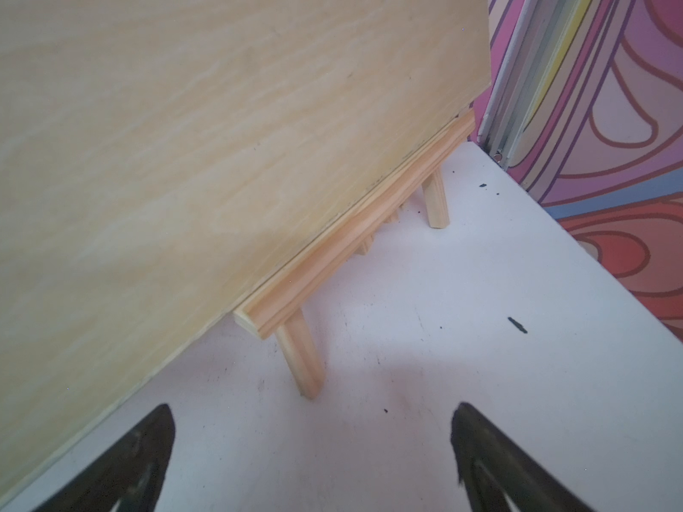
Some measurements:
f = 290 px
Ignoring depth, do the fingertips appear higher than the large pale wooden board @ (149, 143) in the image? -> no
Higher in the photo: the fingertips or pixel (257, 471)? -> the fingertips
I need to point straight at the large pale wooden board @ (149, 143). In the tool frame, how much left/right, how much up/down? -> left by 53 mm, up by 77 mm
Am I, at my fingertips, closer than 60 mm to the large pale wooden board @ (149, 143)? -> no
